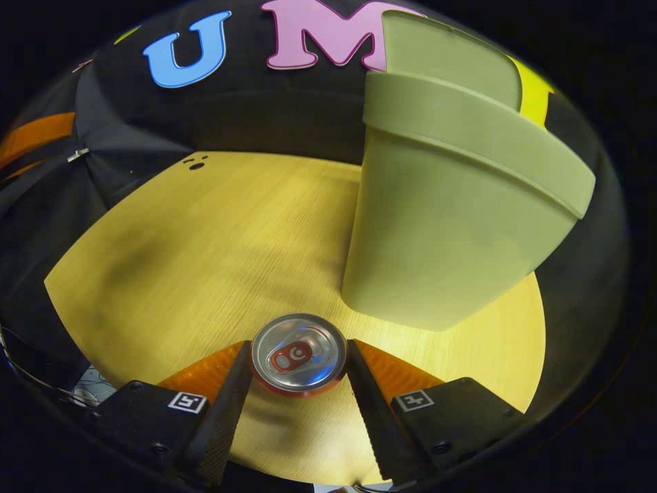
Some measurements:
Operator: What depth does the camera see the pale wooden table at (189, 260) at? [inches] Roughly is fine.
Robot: It's 13 in away.
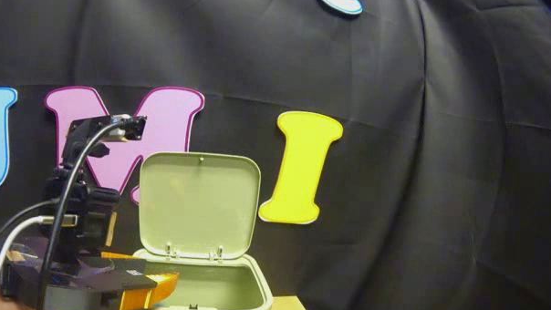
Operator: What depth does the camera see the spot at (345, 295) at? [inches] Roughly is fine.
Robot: It's 30 in away.
